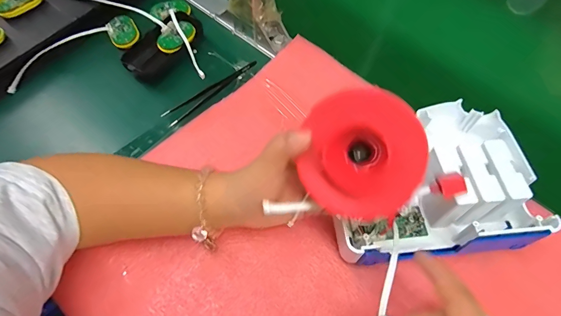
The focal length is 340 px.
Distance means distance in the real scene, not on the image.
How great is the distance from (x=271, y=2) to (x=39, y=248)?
36.7 centimetres

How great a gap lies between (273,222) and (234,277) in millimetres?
65

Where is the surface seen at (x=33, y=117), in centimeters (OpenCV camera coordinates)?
(-32.2, -5.2, 44.2)

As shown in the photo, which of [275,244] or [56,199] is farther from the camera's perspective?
[275,244]

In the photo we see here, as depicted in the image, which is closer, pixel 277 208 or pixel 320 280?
pixel 277 208

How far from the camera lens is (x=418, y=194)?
0.336m

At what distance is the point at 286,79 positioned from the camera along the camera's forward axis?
16.76 inches

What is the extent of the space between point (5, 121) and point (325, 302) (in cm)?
43.9

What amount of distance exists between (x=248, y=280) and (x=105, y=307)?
0.410 feet

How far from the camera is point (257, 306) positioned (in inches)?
11.80

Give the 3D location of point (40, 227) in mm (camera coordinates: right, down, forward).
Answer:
(-177, 51, 250)

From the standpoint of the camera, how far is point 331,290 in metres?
0.309

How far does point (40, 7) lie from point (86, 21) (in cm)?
6.4

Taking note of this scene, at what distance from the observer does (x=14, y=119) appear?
0.429 metres

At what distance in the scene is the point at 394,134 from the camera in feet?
0.696

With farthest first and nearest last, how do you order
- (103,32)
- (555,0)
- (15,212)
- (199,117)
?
(555,0)
(103,32)
(199,117)
(15,212)

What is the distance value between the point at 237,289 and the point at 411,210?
18.1 centimetres

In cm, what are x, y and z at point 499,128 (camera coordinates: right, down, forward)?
(22.0, -3.0, 34.0)

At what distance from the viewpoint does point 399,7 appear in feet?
2.919

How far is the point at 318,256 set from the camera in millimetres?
323

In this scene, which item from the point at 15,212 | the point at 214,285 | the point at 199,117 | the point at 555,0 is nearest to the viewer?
the point at 15,212

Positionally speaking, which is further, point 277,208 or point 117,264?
point 117,264

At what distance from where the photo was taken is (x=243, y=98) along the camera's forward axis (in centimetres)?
40.9
